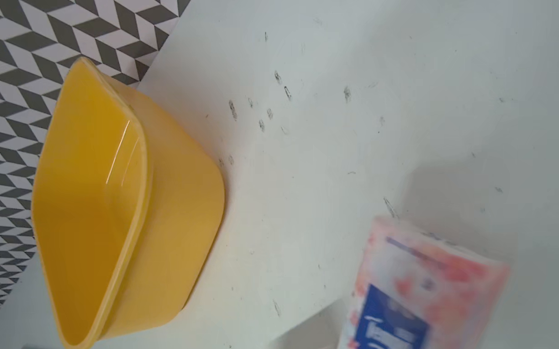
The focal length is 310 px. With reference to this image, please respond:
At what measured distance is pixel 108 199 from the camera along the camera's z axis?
0.367 m

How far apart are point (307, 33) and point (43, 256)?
278 mm

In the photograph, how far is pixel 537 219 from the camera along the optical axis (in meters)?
0.106

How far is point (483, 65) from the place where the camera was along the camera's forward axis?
0.133 metres

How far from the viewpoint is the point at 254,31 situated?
0.841 feet

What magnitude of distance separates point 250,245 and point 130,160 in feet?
0.670

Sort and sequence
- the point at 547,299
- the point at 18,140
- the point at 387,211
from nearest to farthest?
1. the point at 547,299
2. the point at 387,211
3. the point at 18,140

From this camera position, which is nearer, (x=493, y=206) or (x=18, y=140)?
(x=493, y=206)

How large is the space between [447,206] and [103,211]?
0.347 m

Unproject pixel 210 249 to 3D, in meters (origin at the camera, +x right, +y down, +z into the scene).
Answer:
(-0.050, 0.054, 0.240)

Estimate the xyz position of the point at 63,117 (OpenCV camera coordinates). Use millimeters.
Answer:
(-213, -51, 352)

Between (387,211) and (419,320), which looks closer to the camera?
(419,320)

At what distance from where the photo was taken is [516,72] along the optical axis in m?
0.122

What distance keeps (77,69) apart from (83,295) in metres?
0.193

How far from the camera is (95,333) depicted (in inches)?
7.84

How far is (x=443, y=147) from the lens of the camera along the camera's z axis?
0.137 m

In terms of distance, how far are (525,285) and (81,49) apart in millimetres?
449

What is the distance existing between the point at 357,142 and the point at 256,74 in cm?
10.8

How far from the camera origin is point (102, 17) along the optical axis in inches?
14.53

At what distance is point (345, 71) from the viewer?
7.36 inches

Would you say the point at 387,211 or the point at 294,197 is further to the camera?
the point at 294,197

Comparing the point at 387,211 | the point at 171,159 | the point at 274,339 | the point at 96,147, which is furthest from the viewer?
the point at 96,147

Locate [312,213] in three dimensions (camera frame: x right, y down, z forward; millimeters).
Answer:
(21, 22, 182)
